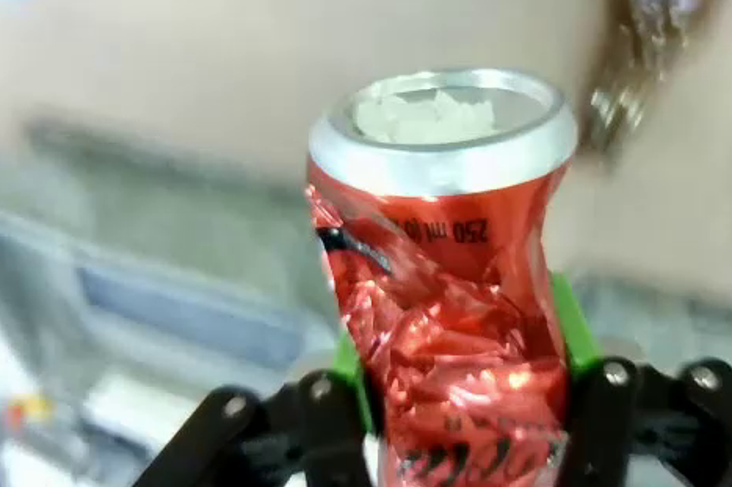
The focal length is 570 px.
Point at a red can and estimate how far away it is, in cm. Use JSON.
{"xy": [427, 226], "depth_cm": 9.9}
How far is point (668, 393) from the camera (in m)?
0.102
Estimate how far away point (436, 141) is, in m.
0.109
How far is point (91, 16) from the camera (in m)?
0.300
